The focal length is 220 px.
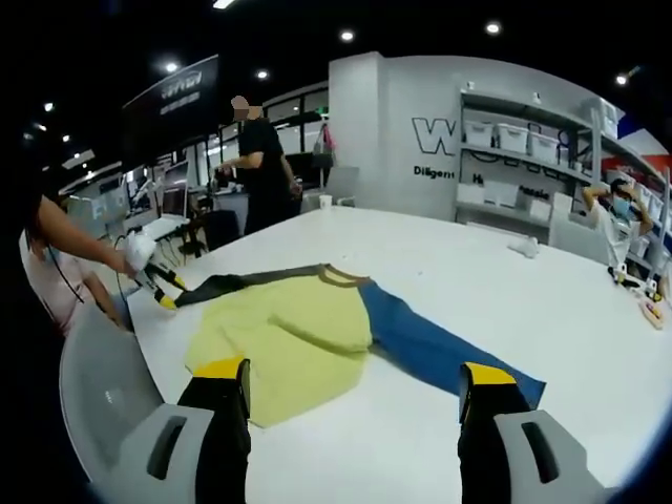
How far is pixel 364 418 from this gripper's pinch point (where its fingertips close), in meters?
0.18

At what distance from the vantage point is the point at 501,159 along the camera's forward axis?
1877 millimetres

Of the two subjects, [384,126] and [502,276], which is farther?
[384,126]

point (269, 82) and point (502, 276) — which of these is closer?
point (502, 276)

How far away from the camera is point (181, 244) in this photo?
2773mm

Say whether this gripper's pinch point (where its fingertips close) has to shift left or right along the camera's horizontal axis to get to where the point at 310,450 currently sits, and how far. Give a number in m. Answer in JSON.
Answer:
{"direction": "left", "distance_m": 0.056}

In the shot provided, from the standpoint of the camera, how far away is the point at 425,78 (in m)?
1.88

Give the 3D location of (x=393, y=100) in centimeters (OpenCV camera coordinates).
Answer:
(55.7, -203.3, 220.1)

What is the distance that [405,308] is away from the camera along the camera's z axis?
0.43 meters

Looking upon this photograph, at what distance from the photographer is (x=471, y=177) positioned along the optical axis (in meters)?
2.15

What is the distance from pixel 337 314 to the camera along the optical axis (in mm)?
419

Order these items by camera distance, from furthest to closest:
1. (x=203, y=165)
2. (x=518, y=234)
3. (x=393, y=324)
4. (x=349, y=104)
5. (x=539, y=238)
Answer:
(x=203, y=165), (x=349, y=104), (x=539, y=238), (x=518, y=234), (x=393, y=324)

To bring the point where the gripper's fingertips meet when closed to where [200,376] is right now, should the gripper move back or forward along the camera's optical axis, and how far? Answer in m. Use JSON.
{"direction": "back", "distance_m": 0.051}

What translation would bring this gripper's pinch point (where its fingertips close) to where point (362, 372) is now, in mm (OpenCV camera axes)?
(10, 107, 175)

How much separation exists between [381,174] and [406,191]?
37.9cm

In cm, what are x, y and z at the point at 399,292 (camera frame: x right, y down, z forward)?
(11.5, 6.7, 49.1)

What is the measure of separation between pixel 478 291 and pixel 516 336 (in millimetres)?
168

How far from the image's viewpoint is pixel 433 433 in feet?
0.66

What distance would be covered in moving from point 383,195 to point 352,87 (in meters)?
1.51

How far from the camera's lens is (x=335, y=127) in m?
2.47

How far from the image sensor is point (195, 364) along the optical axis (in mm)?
285

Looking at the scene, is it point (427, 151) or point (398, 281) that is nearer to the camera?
point (398, 281)

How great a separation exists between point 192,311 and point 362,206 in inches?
99.27

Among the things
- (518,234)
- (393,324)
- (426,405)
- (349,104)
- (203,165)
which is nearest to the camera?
(426,405)

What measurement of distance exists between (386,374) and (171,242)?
4.08m

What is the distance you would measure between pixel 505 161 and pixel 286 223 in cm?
242.5

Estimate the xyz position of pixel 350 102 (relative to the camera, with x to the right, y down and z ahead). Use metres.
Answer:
(0.019, -1.995, 2.244)
